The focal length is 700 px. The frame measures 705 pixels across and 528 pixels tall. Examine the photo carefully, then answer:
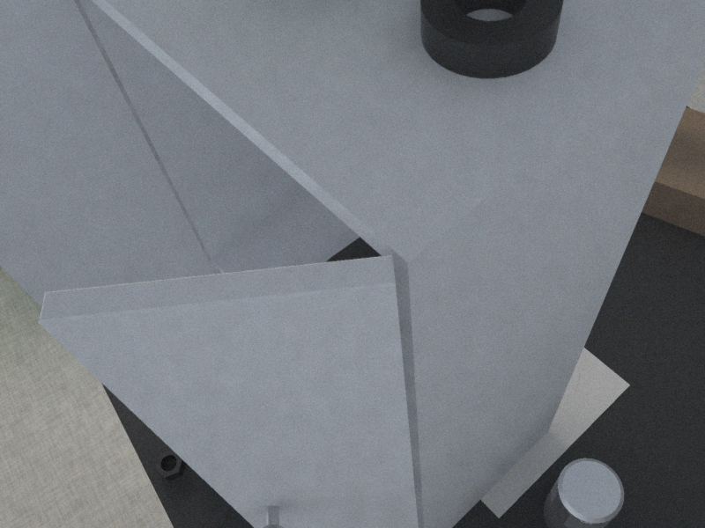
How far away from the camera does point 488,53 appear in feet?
1.00

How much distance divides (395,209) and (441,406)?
0.20 metres

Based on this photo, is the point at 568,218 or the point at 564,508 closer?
the point at 568,218

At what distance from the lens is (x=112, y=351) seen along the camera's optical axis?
0.981 ft

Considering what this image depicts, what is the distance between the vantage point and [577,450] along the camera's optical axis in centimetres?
86.2

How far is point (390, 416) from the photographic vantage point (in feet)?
1.28

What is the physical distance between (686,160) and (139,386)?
35.02 inches

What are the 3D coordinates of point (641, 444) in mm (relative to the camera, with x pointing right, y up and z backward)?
(354, -222, -858)

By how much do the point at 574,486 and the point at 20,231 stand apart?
576 mm

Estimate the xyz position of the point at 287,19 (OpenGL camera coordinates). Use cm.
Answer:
(-3.3, 12.3, -35.3)

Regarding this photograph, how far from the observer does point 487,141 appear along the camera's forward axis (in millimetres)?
299

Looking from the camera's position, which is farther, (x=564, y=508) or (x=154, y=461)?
(x=154, y=461)

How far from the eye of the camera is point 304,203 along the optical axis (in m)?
0.69

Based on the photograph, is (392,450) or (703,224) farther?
(703,224)

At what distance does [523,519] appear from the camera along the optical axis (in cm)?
82.6

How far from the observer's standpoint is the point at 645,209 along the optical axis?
102.4 centimetres

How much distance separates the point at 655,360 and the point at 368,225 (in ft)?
2.47

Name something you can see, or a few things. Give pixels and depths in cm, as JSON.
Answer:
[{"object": "nut", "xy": [163, 462], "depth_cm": 89.6}, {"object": "can", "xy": [584, 496], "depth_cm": 71.7}]
